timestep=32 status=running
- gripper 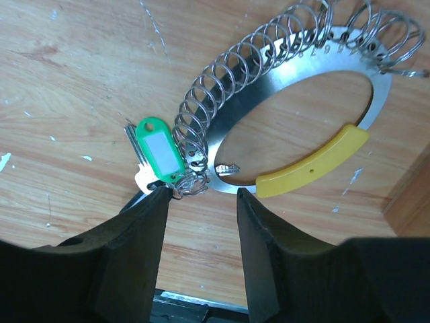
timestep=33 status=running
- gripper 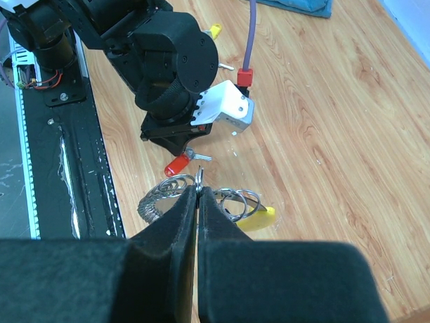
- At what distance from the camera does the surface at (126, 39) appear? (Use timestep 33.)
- 264 mm
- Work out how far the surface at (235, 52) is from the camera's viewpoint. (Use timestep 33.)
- 569 mm
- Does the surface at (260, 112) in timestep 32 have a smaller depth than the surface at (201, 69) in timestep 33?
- yep
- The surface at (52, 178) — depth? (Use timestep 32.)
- 199 mm
